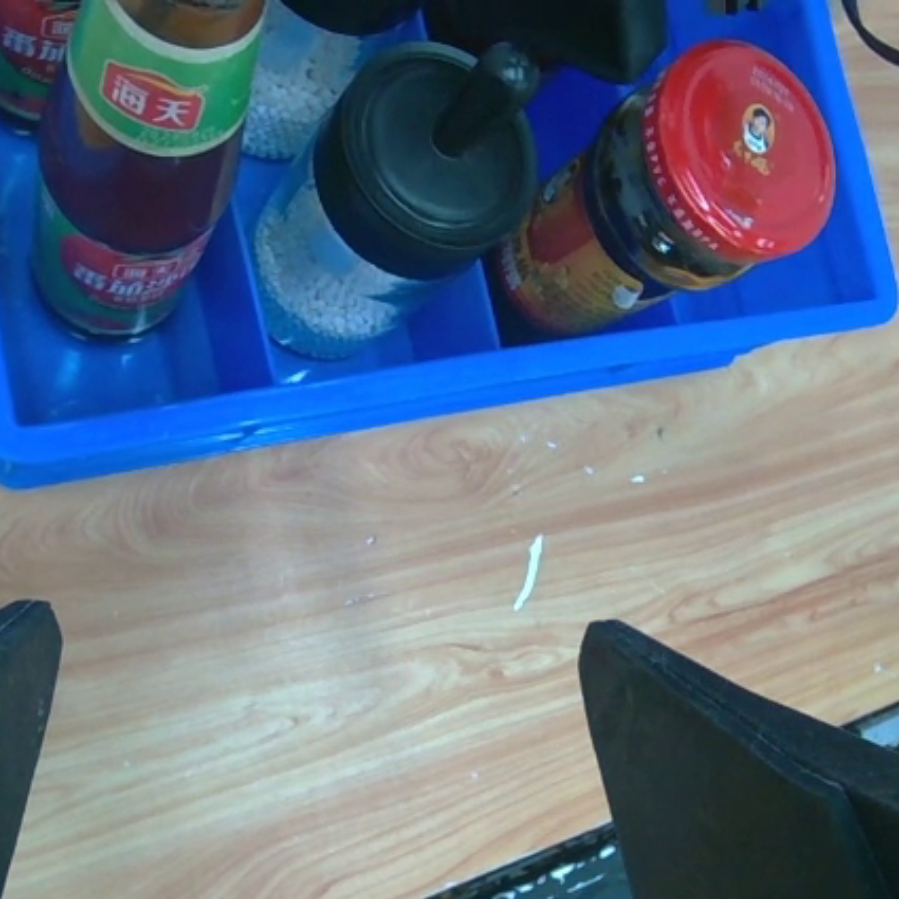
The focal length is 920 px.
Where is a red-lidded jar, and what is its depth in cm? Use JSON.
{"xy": [692, 199], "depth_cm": 25.0}
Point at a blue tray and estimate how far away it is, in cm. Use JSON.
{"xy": [206, 411], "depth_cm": 25.3}
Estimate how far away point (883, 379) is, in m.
0.468
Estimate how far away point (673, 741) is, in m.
0.108
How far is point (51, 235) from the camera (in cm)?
26.1
